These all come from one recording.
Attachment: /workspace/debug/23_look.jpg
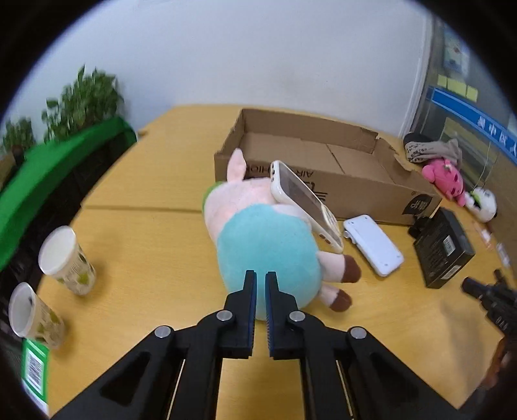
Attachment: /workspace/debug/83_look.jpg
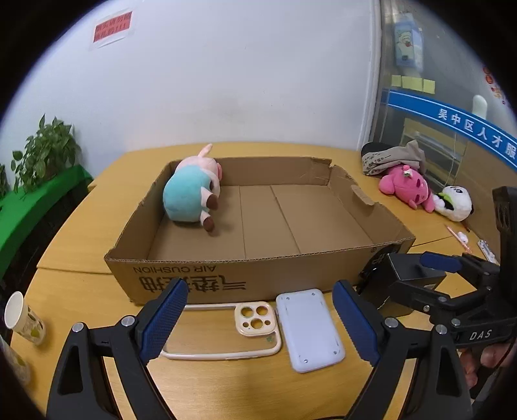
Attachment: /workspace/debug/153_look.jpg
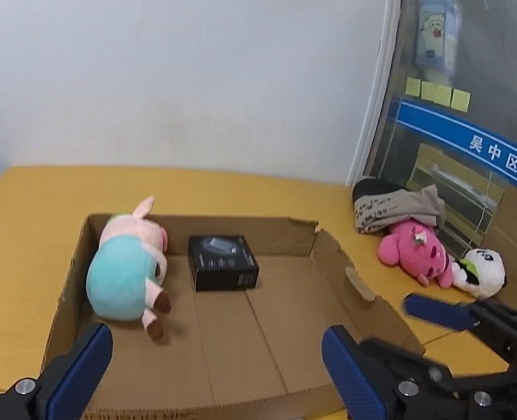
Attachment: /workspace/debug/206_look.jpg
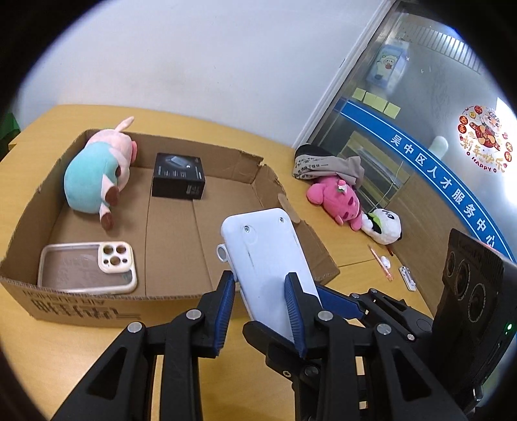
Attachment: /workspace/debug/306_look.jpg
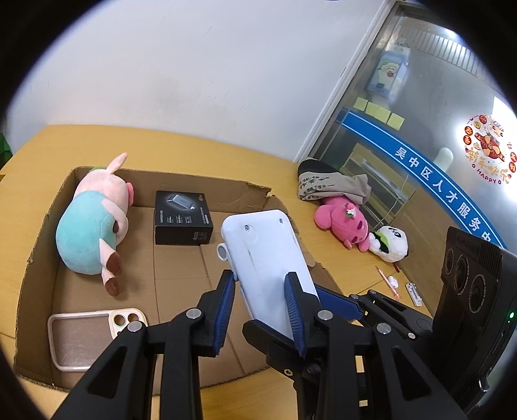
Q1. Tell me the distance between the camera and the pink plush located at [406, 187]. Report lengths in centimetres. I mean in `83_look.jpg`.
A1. approximately 50.6 centimeters

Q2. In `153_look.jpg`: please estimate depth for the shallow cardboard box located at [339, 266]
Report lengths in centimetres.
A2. approximately 51.9 centimeters

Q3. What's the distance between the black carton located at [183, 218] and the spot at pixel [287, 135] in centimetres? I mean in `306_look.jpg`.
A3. approximately 83.6 centimeters

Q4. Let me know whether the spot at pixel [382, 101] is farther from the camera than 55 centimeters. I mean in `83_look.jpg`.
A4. yep

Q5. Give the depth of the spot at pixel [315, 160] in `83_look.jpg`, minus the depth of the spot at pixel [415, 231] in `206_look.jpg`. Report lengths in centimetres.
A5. -14.0 centimeters

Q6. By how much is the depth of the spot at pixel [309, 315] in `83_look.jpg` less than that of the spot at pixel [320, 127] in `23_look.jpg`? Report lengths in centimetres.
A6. 26.1 centimeters

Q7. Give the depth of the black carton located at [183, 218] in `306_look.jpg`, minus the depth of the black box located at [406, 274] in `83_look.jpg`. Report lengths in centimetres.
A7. 14.3 centimeters

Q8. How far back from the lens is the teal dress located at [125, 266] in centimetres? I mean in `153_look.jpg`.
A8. approximately 31.6 centimeters

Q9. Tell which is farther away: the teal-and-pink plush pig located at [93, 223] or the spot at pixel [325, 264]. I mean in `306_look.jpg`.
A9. the spot at pixel [325, 264]

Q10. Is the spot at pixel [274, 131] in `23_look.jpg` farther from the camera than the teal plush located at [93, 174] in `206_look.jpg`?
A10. yep

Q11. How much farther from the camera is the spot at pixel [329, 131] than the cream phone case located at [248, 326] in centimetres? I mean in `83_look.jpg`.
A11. approximately 75.1 centimeters

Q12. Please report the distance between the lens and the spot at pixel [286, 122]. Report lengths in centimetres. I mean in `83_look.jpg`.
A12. approximately 91.3 centimeters

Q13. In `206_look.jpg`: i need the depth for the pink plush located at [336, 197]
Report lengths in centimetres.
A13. approximately 60.0 centimeters

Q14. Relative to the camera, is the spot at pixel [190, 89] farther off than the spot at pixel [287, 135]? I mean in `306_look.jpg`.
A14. nope

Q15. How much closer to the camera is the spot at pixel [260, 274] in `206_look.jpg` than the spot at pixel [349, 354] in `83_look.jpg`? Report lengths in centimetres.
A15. 7.4 centimeters

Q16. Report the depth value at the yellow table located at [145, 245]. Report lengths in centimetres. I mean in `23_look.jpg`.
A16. approximately 24.6 centimeters

